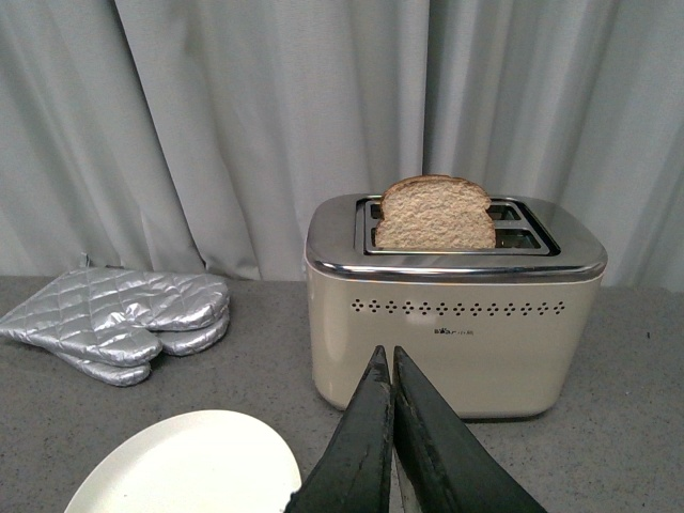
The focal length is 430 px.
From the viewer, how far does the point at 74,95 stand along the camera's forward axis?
51.1 centimetres

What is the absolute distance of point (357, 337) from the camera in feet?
1.181

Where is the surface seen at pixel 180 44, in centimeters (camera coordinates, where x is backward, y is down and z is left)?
(-46.3, -23.8, 17.8)

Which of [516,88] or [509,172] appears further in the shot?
[509,172]

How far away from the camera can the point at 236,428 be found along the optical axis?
402 millimetres

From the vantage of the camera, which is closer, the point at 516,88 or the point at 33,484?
the point at 33,484

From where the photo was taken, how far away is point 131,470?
368mm

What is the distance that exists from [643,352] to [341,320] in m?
0.391

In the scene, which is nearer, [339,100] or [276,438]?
[276,438]

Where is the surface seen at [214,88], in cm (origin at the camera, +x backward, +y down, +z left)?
(-51.3, -21.0, 15.5)

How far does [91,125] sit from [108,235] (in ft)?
0.536

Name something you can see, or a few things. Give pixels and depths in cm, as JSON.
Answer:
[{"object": "beige toaster", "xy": [454, 310], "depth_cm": 33.7}, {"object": "bread", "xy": [437, 214], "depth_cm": 35.4}]

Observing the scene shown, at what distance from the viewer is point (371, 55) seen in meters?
0.484

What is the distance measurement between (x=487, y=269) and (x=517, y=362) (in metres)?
0.102

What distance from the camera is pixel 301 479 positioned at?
1.224 ft

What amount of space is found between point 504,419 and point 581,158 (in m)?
0.369

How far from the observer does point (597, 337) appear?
1.720ft

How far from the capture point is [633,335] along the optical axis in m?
0.526
